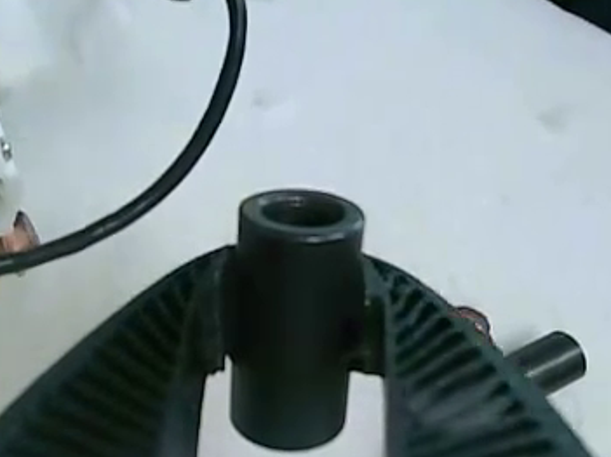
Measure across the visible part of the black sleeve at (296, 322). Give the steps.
Real size: about 4.2 cm
Opposite edges: (296, 190), (296, 450)
Apparent size = 450 - 190 = 260 px
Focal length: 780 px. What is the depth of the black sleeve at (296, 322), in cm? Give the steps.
Distance = focal length * real size / apparent size = 780 * 4.2 / 260 = 12.6 cm
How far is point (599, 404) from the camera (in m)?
0.281
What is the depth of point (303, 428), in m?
0.126
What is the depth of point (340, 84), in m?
0.388
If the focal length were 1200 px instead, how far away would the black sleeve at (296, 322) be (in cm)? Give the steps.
Distance = focal length * real size / apparent size = 1200 * 4.2 / 260 = 19.4 cm
